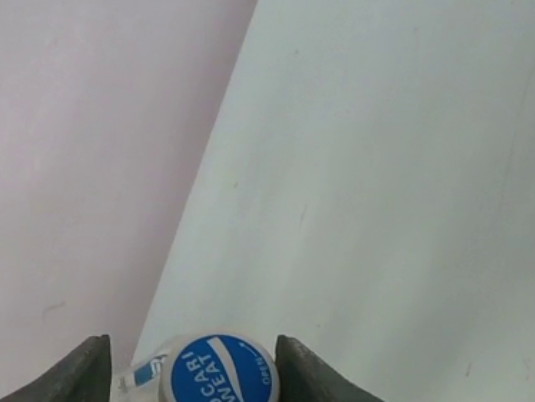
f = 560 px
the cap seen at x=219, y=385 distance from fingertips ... 0.016 m
